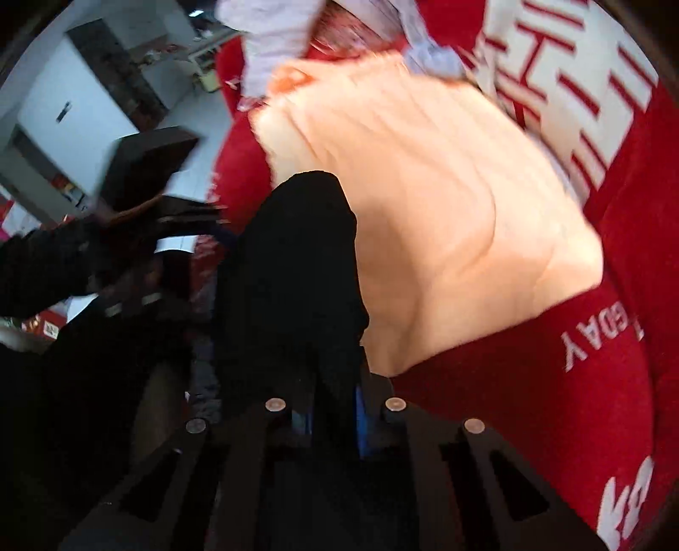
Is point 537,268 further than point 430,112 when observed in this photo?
No

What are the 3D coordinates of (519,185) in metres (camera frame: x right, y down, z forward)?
(0.213, -0.117, 0.221)

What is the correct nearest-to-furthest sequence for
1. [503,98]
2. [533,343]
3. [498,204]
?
1. [533,343]
2. [498,204]
3. [503,98]

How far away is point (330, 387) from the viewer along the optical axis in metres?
0.113

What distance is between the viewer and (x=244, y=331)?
0.509 ft

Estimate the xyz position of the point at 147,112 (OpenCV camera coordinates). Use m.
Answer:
(-2.346, -2.256, 2.110)

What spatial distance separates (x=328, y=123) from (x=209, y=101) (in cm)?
304.7

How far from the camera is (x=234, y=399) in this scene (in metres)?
0.146

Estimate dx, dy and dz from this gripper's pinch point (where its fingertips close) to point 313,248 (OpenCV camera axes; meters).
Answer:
(-0.011, -0.059, 0.016)

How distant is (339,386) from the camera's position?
0.111 meters

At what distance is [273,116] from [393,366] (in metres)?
0.383

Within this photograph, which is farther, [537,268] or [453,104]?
[453,104]

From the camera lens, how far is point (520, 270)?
0.191 metres

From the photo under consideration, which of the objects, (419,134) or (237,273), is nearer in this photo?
(237,273)

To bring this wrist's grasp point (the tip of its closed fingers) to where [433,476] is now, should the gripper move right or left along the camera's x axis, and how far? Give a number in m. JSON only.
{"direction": "right", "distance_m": 0.025}

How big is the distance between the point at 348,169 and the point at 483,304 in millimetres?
197

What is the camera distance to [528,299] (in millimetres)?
180

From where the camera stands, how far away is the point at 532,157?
230 millimetres

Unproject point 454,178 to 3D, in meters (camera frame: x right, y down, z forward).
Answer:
(0.131, -0.118, 0.238)

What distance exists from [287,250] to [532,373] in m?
0.209

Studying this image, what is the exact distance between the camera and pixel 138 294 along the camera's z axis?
0.445 feet

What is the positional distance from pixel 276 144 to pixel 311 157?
69mm

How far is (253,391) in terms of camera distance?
0.139 meters

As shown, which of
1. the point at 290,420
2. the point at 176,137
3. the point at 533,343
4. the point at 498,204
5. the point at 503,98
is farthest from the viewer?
the point at 503,98

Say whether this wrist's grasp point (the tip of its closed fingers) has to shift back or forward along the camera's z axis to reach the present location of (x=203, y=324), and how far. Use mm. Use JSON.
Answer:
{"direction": "forward", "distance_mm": 36}

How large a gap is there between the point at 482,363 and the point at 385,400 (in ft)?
0.437

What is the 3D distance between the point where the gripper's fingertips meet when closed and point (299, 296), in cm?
3.9
